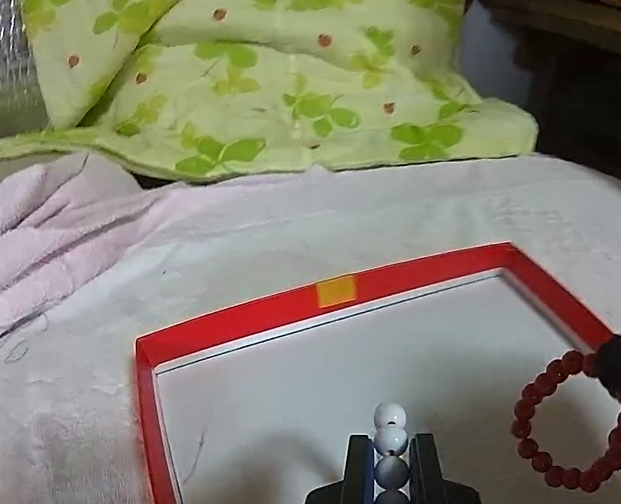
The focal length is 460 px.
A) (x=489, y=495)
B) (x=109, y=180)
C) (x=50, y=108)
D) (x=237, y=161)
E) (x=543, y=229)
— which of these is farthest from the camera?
(x=50, y=108)

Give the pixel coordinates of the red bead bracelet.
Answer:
(542,415)

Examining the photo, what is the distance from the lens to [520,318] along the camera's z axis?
285mm

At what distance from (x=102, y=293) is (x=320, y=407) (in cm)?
22.7

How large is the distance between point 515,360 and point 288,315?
0.465 feet

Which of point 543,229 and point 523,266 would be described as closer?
point 523,266

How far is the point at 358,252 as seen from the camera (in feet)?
1.22

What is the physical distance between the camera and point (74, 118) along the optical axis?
63.4 centimetres

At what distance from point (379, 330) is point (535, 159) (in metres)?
0.45

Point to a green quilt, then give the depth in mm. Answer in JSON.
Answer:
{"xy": [234, 2], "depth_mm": 625}

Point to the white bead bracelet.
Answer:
(391, 437)

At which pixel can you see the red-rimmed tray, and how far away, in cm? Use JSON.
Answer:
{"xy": [144, 385], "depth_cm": 23.0}

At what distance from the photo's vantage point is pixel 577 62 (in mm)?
877

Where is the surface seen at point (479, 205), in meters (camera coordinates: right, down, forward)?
(0.170, -0.051, 0.449)

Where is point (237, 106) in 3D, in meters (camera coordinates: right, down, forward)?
(-0.103, -0.201, 0.607)

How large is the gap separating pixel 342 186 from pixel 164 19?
411mm

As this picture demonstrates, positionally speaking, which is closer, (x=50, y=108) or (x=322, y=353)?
(x=322, y=353)

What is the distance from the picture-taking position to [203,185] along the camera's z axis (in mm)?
513

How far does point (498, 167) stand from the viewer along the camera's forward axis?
1.796 ft

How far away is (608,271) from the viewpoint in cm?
34.9

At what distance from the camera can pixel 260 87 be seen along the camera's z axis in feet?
2.05
